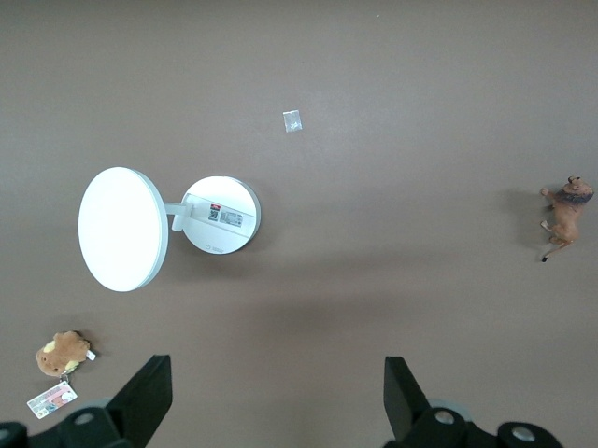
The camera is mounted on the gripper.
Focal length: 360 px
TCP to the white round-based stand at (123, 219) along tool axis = 173 mm
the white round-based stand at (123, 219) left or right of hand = Left
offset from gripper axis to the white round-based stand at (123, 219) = 154 mm left, 55 mm up
